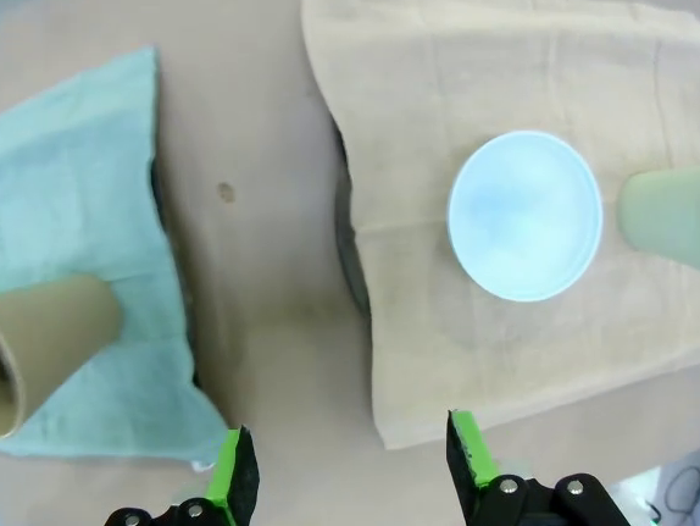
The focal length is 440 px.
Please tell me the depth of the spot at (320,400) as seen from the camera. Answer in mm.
361 millimetres

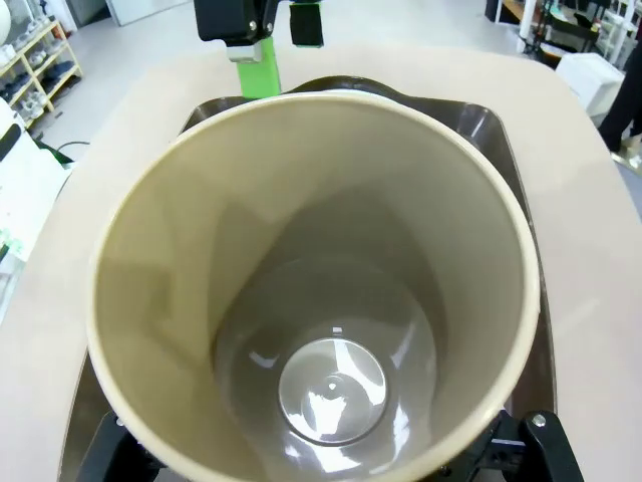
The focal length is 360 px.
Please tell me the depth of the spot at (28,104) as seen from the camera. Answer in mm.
1940 millimetres

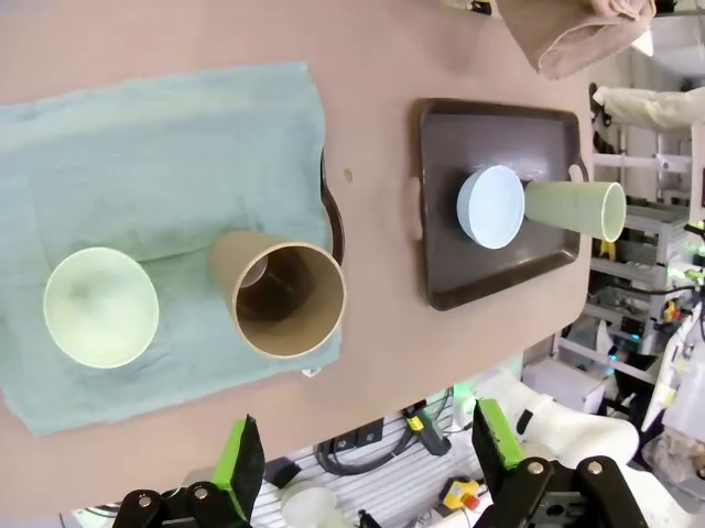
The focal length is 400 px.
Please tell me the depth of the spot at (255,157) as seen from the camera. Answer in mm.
393 millimetres

